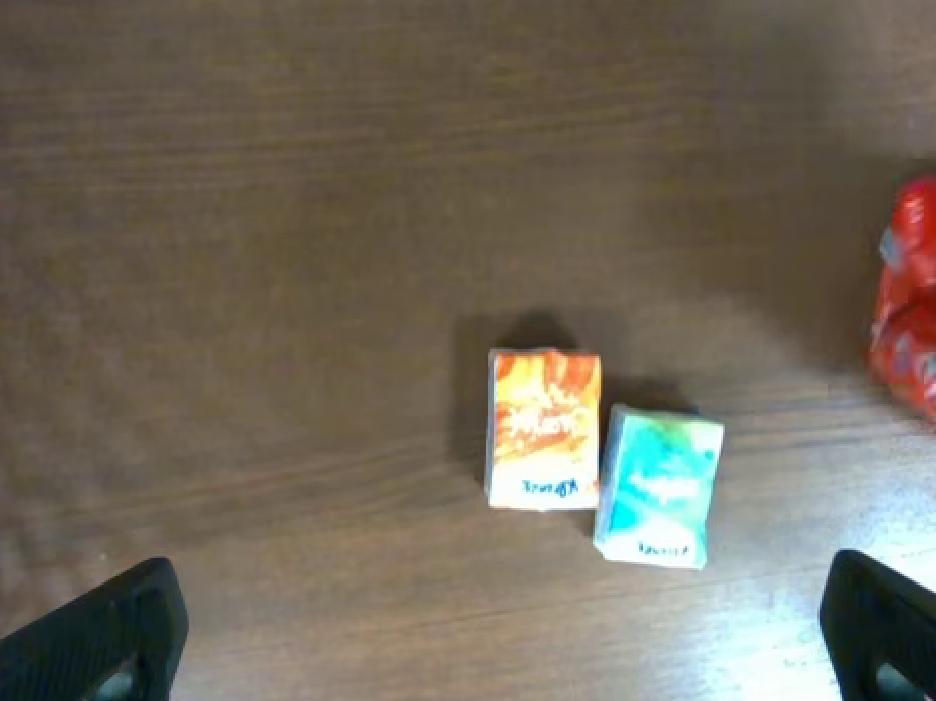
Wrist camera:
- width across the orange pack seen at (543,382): 5.1 centimetres.
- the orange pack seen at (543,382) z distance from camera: 30.7 centimetres.
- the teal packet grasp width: 5.3 centimetres.
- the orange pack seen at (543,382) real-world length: 7.6 centimetres.
